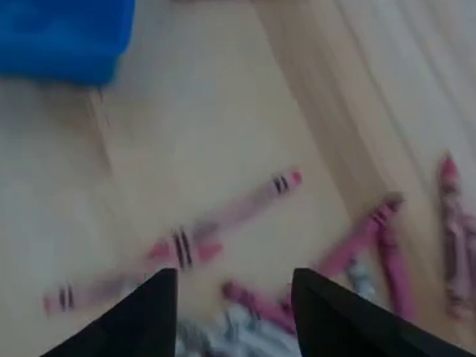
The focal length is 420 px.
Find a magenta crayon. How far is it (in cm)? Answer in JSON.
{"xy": [457, 284], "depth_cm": 22.2}
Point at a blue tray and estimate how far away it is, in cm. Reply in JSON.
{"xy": [44, 27], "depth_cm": 17.1}
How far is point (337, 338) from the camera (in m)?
0.08
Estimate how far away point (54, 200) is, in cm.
21.5
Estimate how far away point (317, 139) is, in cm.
23.4
